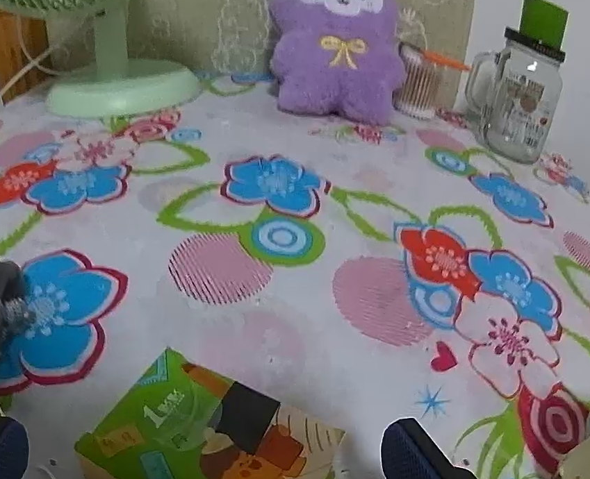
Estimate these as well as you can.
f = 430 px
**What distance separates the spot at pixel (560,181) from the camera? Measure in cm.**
approx. 42.8 cm

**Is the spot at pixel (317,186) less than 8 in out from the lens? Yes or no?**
no

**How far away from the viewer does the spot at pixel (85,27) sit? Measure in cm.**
approx. 47.8 cm

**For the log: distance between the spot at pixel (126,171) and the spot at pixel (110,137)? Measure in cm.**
approx. 7.0 cm

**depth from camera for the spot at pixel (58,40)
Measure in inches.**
approx. 19.0 in

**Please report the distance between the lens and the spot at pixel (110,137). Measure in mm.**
approx. 335 mm

